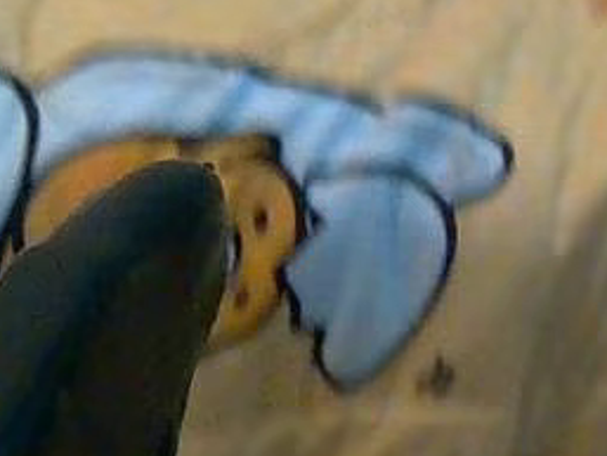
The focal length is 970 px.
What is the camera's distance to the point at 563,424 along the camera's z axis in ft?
1.66

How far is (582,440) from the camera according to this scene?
51.2cm

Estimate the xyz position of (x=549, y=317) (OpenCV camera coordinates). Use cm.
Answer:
(12.2, 4.5, 47.0)

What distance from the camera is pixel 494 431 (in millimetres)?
492

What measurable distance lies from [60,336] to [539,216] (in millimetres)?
406

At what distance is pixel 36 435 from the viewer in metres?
0.07

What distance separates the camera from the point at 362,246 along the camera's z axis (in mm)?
459

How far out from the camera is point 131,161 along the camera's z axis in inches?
17.72

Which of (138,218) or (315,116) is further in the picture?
(315,116)

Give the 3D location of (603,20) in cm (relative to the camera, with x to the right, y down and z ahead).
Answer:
(17.0, -11.8, 52.4)

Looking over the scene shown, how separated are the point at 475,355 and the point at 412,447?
0.06 meters

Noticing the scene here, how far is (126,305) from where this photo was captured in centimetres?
8.0

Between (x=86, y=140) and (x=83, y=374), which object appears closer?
(x=83, y=374)

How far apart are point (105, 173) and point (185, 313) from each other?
1.193 feet

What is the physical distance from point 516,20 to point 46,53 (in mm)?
243

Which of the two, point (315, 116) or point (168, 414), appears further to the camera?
point (315, 116)

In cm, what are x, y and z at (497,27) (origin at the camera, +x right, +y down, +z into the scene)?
(10.5, -10.9, 51.0)

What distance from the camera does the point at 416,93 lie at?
0.47 meters

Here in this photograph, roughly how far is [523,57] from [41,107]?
239 mm

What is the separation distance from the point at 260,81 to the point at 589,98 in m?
0.17

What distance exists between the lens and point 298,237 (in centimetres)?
45.7
